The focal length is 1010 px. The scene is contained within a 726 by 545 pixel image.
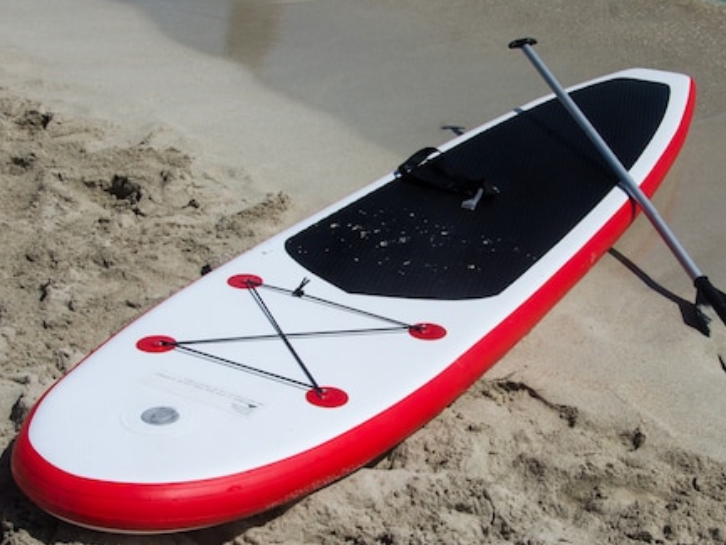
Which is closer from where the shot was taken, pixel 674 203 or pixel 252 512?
pixel 252 512

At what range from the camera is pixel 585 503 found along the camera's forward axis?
2726 mm

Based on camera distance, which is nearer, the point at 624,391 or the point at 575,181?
the point at 624,391

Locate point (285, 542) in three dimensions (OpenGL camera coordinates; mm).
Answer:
(-200, -703, -2628)

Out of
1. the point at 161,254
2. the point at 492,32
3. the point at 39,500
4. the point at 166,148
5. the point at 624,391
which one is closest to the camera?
the point at 39,500

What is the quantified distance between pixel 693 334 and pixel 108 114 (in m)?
2.96

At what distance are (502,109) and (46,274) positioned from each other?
2.62m

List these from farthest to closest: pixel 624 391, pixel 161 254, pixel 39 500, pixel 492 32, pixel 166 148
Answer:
1. pixel 492 32
2. pixel 166 148
3. pixel 161 254
4. pixel 624 391
5. pixel 39 500

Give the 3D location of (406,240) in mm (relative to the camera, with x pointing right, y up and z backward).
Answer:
(158, 115, -3630)

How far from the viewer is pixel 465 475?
2774 millimetres

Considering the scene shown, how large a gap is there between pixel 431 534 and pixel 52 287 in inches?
68.4

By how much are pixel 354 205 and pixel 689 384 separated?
1.41 meters

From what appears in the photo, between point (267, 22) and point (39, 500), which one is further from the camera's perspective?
point (267, 22)

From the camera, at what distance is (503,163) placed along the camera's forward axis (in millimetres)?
4242

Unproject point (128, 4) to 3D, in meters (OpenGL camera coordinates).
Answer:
(-1.54, 1.76, -6.69)

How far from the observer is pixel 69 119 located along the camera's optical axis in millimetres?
4789

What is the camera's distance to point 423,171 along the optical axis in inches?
161

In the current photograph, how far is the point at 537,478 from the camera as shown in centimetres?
280

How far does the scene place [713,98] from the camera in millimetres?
5337

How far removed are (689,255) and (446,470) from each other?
180cm

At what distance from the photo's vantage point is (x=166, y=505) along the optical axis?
250 centimetres

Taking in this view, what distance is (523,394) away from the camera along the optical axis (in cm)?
321

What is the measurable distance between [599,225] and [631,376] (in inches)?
26.4
